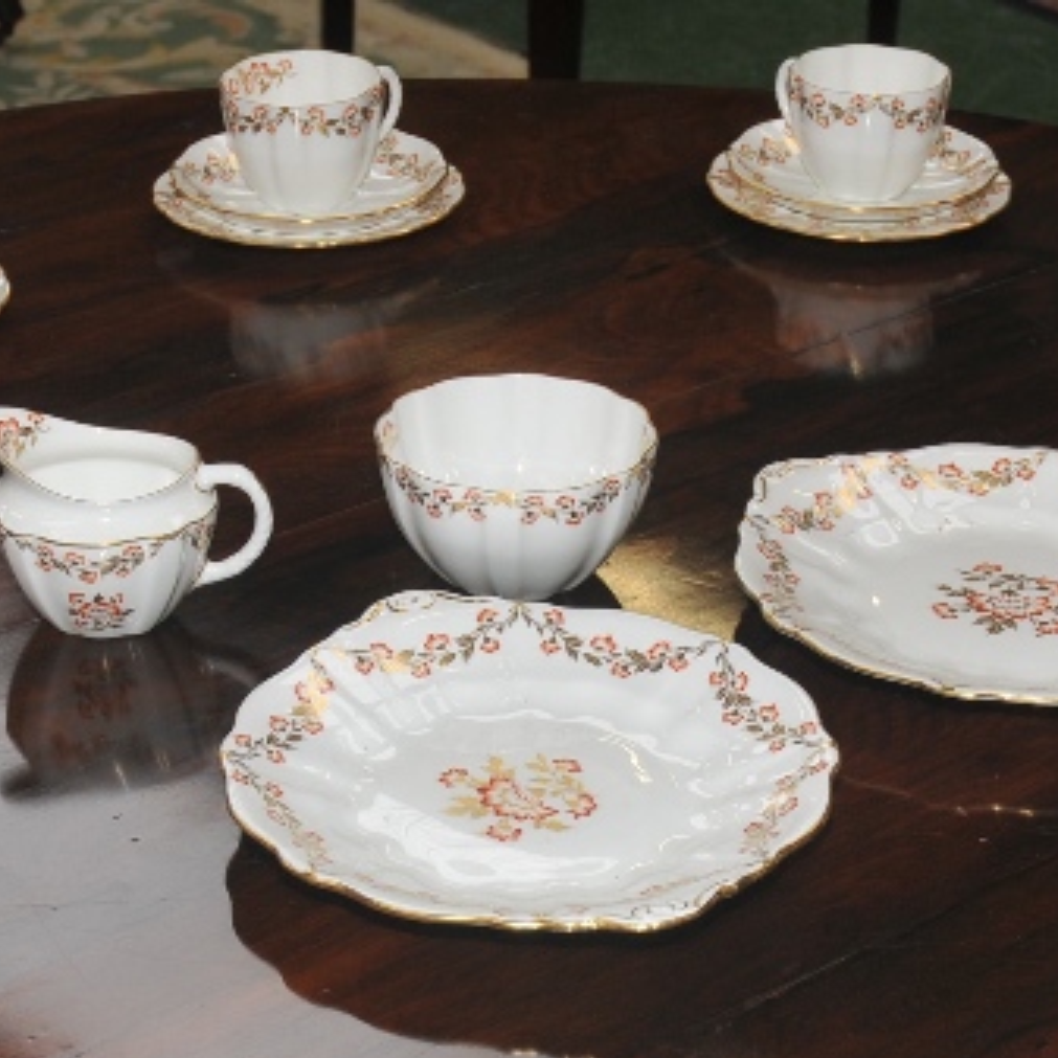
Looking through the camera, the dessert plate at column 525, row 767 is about 164cm away.
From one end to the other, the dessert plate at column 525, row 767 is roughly 22cm.
